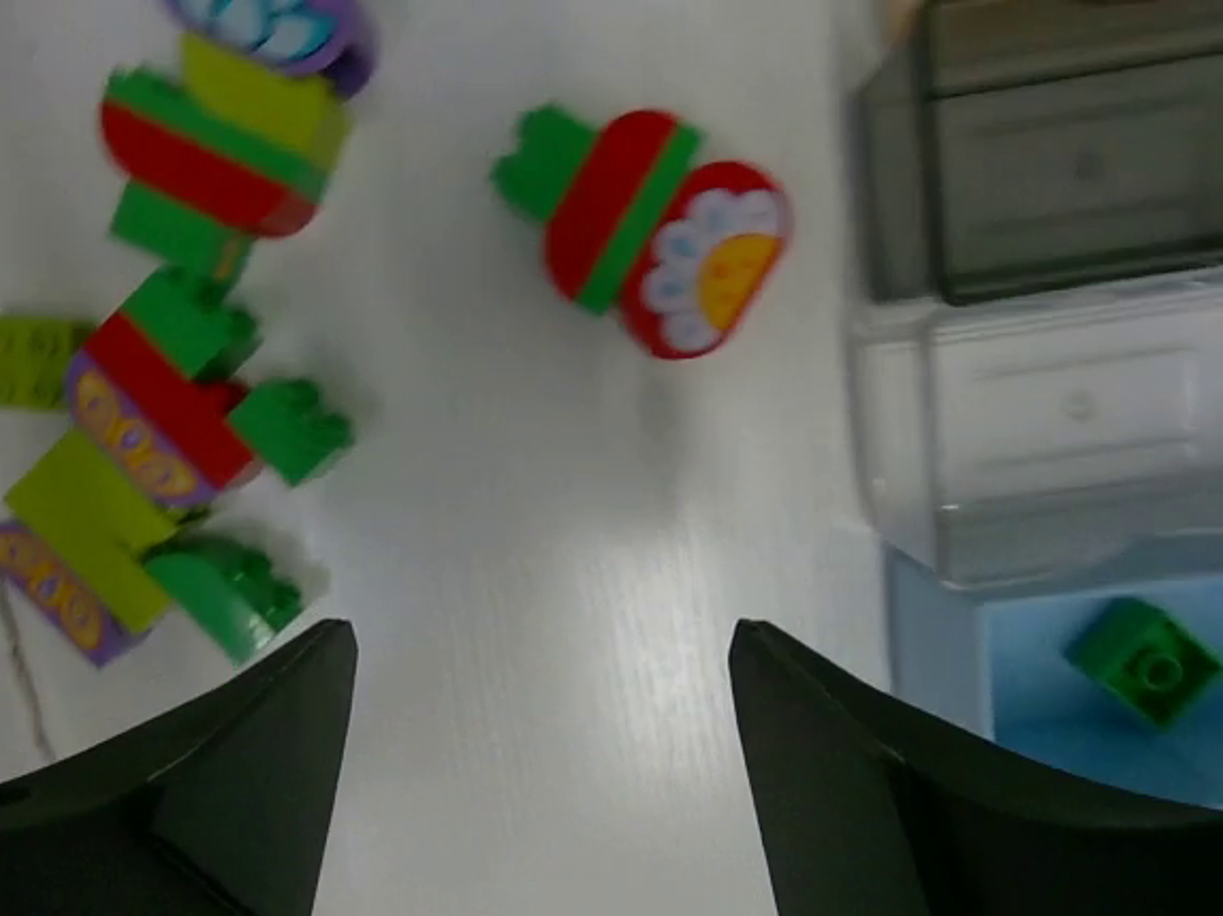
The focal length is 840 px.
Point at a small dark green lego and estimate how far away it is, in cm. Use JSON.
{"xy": [1134, 650], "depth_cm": 29.6}
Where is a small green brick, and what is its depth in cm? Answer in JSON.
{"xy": [205, 336], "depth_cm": 26.8}
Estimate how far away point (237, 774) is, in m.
0.100
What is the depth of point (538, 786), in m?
0.324
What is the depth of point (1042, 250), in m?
0.235
